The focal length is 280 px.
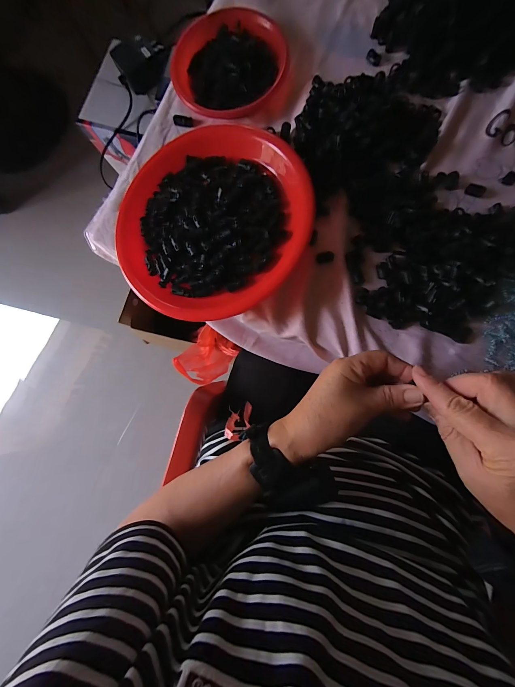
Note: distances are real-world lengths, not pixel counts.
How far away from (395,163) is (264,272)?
0.22 metres

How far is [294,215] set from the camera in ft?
1.14

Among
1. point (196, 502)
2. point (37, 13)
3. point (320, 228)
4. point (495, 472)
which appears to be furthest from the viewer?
point (37, 13)

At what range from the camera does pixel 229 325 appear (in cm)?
42.0

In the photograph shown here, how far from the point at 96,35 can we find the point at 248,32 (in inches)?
31.83

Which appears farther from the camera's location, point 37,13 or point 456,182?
point 37,13

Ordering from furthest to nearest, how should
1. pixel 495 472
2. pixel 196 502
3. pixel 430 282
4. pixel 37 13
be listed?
pixel 37 13, pixel 430 282, pixel 196 502, pixel 495 472

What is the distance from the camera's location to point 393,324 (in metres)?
0.35

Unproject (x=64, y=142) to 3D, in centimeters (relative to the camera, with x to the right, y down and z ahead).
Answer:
(-79.0, -82.3, 115.4)

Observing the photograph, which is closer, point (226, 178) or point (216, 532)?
point (216, 532)

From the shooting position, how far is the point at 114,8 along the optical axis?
79.5 cm

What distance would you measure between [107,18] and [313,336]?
114.8 cm

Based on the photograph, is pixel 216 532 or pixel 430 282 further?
pixel 430 282

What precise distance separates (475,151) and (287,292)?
11.81 inches

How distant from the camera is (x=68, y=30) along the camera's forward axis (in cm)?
84.8

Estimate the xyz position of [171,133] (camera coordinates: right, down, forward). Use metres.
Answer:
(-0.125, -0.306, 0.410)

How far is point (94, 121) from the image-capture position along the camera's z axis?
0.60m

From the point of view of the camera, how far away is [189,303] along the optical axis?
0.36 m

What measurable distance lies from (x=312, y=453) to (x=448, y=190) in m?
0.37

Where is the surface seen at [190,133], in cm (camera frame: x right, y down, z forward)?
(-9.1, -28.6, 38.5)

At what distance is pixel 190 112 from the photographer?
40.7 centimetres

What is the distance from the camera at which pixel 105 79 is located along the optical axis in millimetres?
594

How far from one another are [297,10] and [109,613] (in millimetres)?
704
